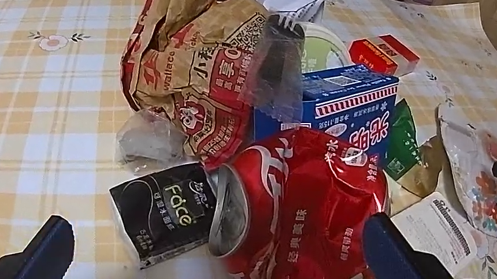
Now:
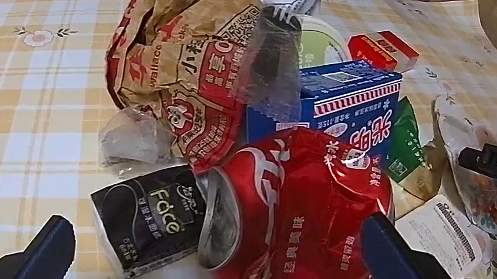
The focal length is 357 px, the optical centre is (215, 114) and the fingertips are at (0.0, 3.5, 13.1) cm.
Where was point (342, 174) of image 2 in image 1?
[341, 170]
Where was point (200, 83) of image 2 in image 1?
[211, 87]
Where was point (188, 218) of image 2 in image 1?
[200, 211]
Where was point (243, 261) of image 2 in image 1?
[250, 249]
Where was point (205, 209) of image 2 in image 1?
[215, 203]
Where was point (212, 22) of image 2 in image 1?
[222, 30]
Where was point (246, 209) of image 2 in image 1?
[253, 201]
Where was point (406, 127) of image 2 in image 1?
[404, 128]
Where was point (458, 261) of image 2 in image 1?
[453, 255]
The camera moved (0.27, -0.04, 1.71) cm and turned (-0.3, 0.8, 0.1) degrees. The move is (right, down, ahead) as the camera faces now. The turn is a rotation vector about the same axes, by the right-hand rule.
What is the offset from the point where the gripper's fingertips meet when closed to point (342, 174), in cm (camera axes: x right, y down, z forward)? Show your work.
Match in image 1: (341, 170)
Lens distortion: small
With the camera's turn undone = (341, 170) rotated by (0.3, -0.8, -0.1) degrees = (335, 168)
Parallax in x = 335 - 342 = -7 px, too small to triangulate
Estimated depth ≈ 17.4 cm
Right of the camera ≈ 6.6 cm
Down from the camera ≈ 3.1 cm
Offset = (right, down, depth) - fingertips = (6.6, 3.1, 17.4) - (0.0, 3.5, 13.1) = (6.6, -0.4, 4.3) cm
Between the fingers? no
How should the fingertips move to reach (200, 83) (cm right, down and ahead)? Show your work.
Match in image 1: (211, 87)
Lens distortion: small
With the camera's turn undone = (211, 87) rotated by (0.3, -0.8, -0.1) degrees = (206, 85)
Parallax in x = 206 - 200 = 6 px, too small to triangulate
Estimated depth ≈ 19.4 cm
Right of the camera = (x - centre x) * depth / focal length = (200 - 215) * 19.4 / 357 = -0.8 cm
Down from the camera = (y - centre y) * depth / focal length = (83 - 114) * 19.4 / 357 = -1.7 cm
Offset = (right, down, depth) - fingertips = (-0.8, -1.7, 19.4) - (0.0, 3.5, 13.1) = (-0.8, -5.2, 6.3) cm
Between the fingers? no
